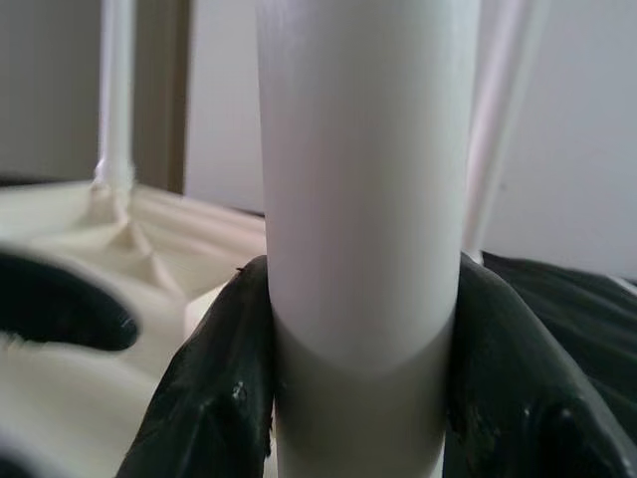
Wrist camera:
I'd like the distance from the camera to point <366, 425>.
About 6.7cm from the camera.
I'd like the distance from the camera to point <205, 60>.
About 63.5cm from the camera.
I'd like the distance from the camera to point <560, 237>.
About 56.6cm from the camera.
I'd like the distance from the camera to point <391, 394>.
About 6.5cm from the camera.
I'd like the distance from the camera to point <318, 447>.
About 7.1cm from the camera.
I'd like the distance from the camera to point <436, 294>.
About 6.3cm from the camera.
